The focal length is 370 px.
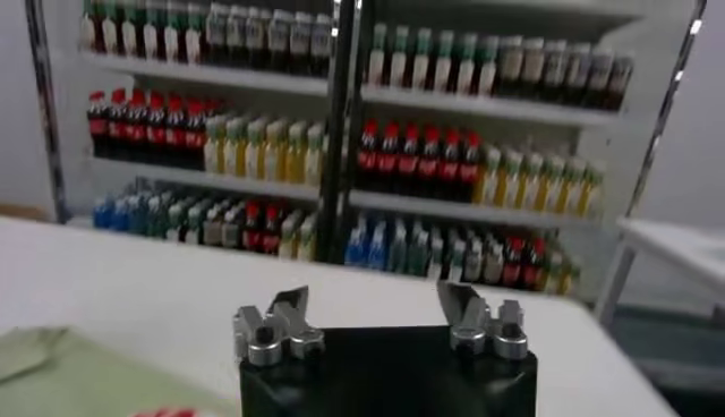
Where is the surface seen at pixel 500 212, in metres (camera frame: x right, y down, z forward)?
(0.471, -0.007, 1.304)

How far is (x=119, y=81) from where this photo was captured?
1683 mm

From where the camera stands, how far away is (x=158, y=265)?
566 mm

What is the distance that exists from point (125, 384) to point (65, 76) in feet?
7.293

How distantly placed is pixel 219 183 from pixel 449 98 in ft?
2.774

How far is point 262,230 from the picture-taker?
4.570 feet

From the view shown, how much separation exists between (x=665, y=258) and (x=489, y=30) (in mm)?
958

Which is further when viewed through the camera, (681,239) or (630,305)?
(630,305)

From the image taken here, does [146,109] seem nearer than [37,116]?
Yes

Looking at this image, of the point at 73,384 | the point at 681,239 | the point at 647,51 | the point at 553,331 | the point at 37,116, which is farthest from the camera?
the point at 37,116

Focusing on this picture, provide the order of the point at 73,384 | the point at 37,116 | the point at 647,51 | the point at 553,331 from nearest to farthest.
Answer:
the point at 73,384, the point at 553,331, the point at 647,51, the point at 37,116

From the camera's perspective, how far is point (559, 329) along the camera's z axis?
0.535m

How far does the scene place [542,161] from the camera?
1.275 meters

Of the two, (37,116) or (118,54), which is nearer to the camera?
(118,54)

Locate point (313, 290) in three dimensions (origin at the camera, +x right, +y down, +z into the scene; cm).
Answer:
(-7.8, 11.3, 55.6)

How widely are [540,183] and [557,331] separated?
34.69 inches

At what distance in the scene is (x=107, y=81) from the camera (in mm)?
1728

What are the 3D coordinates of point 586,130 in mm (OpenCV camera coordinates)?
(918, -347, 1540)

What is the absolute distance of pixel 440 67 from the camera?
1.235 meters

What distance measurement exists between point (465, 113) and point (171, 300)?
135.2 centimetres

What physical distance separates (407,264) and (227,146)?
2.553ft

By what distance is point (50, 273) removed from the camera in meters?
0.517

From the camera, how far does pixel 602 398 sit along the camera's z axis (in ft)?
1.363
